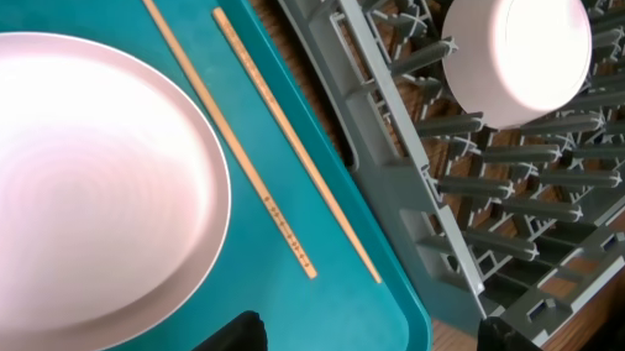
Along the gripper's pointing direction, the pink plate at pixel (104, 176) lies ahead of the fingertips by 15.7 centimetres.
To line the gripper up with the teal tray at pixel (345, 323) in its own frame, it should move 2.2 centimetres left and 17.0 centimetres down.
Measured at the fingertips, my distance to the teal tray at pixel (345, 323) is 24.6 centimetres.
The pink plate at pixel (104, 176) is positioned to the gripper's left.
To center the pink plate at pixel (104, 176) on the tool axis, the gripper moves 16.8 centimetres left and 3.0 centimetres down.
